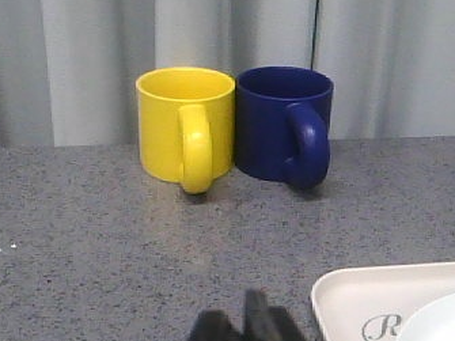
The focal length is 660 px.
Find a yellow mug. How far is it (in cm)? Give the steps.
Location: (186, 102)
Edge pixels: (139, 130), (232, 130)
Apparent span = 232 - 139 = 93 px
Physical span ≈ 8.4 cm
Distance = focal length × physical span / apparent span = 660 × 8.4 / 93 = 59.6 cm
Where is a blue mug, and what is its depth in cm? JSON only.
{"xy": [283, 101], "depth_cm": 56.7}
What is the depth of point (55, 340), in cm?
41.5
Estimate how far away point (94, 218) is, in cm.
54.4
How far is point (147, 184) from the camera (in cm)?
59.7
